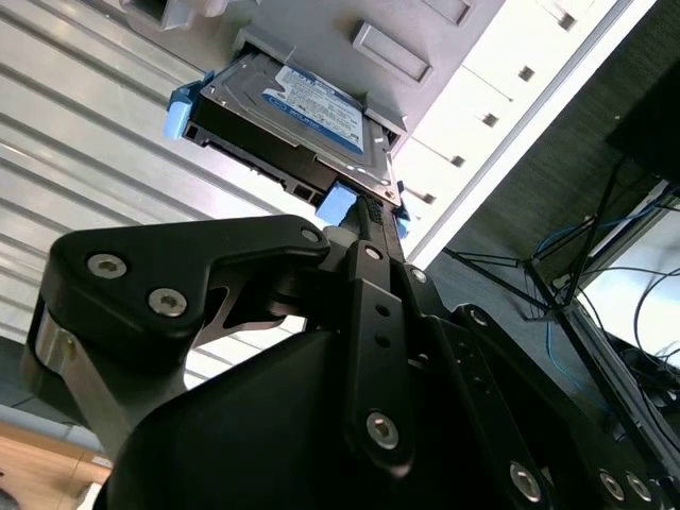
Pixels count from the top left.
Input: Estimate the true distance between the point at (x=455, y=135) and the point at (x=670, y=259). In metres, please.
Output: 1.247 metres.
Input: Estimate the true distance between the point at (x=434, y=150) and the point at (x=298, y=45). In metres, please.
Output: 0.132 metres.
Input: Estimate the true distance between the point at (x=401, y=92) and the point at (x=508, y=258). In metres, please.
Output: 1.039 metres.
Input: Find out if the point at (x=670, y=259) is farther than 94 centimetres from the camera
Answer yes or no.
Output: Yes.
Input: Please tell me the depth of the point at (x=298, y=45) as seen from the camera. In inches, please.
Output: 11.6 inches.
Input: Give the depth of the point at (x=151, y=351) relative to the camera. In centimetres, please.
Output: 6.9 centimetres.
